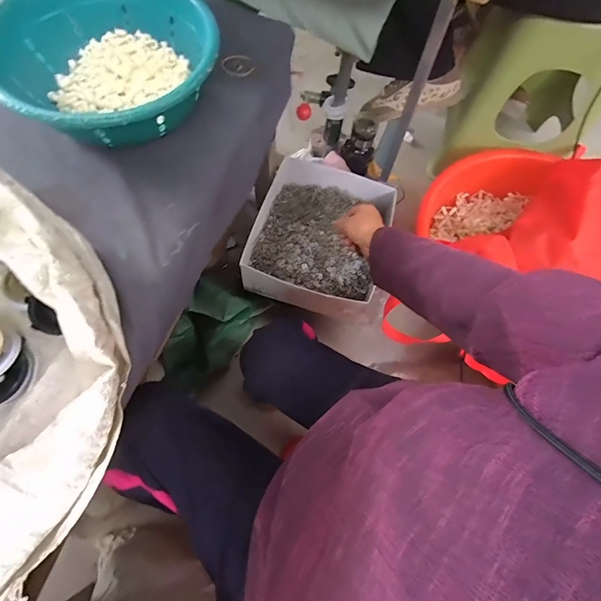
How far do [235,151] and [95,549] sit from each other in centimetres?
79.8

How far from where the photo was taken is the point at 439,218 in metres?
0.987

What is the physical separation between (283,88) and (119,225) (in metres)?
0.342

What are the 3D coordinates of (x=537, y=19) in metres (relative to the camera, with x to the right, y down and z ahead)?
(0.514, -0.609, 0.788)

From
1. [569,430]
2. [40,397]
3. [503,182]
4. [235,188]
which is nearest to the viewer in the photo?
[569,430]

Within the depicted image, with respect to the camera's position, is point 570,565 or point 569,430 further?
point 569,430

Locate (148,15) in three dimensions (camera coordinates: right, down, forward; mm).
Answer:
(-211, -396, 504)

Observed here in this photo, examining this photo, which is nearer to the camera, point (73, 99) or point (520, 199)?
point (73, 99)

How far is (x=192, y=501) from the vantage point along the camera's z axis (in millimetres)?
420

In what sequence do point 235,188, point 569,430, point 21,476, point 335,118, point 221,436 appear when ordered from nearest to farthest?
point 569,430 < point 21,476 < point 221,436 < point 235,188 < point 335,118

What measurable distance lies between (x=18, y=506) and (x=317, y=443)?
0.772 feet

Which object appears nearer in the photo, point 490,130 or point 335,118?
point 335,118

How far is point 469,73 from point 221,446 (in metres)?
1.190

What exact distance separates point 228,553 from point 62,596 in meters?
0.489

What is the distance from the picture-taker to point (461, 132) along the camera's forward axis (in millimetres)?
1125

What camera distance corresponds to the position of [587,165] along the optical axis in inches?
32.89

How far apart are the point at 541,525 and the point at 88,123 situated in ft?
1.571

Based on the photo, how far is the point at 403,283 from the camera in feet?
1.664

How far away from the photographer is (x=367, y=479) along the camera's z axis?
0.259 metres

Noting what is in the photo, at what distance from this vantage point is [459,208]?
102.1 cm

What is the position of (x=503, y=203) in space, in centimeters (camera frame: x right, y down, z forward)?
(57.8, -27.7, 103.4)

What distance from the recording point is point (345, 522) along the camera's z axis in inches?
9.82

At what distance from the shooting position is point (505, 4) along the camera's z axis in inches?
31.76
